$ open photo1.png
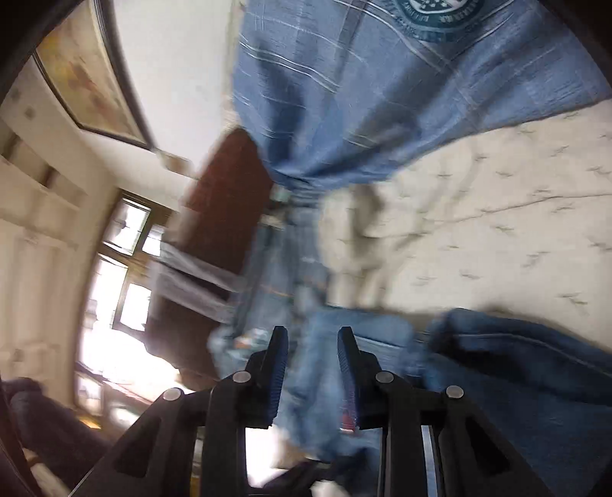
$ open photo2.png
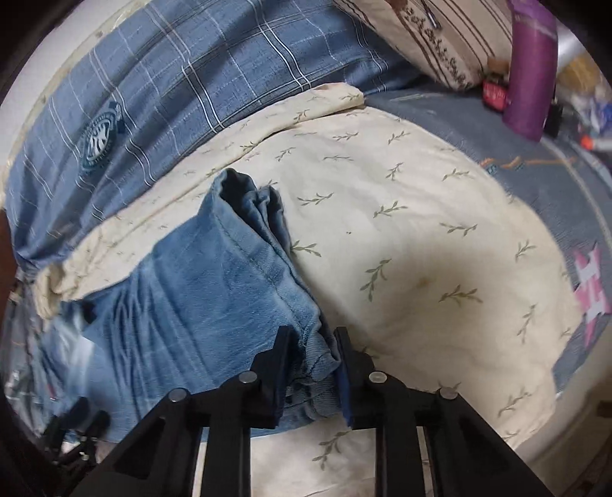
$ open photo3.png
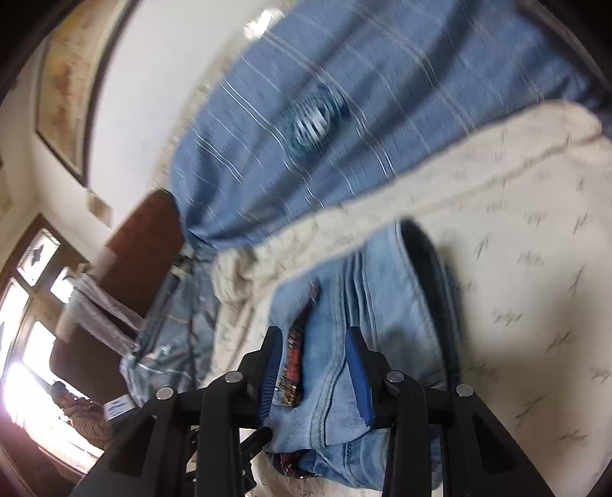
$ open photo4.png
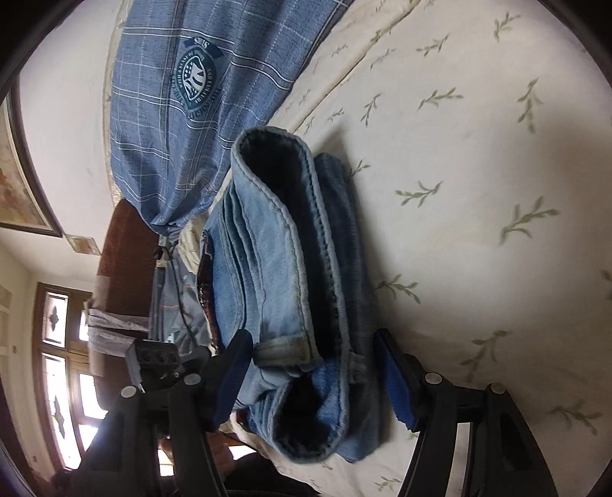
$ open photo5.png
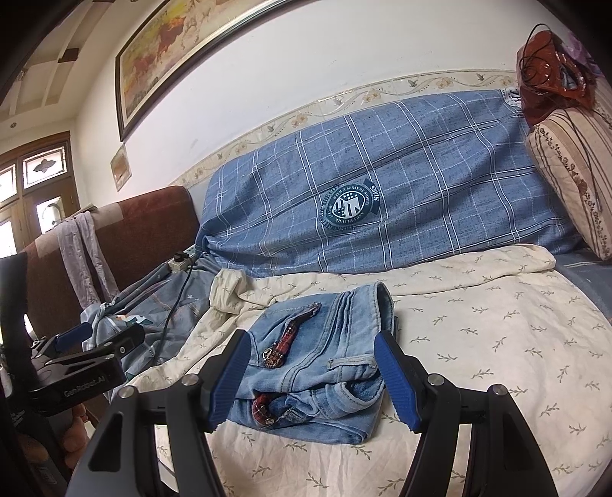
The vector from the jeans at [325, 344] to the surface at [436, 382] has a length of 22 centimetres.
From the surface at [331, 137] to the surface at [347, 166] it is 11 centimetres.
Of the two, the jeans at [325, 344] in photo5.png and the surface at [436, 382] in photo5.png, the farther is the jeans at [325, 344] in photo5.png.
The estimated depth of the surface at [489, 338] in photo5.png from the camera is 23 centimetres.
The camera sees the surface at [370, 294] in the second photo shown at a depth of 13 centimetres.
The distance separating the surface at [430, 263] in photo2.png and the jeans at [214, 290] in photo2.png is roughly 14 centimetres.
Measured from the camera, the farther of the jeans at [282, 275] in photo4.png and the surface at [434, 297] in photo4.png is the jeans at [282, 275] in photo4.png.
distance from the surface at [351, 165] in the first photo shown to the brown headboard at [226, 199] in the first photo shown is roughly 61 centimetres
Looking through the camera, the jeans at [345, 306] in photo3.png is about 18 centimetres away.
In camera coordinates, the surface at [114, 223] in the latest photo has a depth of 70 centimetres.
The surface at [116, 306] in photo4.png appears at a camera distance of 72 centimetres.
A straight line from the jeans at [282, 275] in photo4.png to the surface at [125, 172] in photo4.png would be 68 centimetres long.
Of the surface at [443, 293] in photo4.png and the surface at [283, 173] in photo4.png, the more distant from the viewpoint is the surface at [283, 173] in photo4.png.
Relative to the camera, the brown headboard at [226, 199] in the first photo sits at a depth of 83 centimetres.
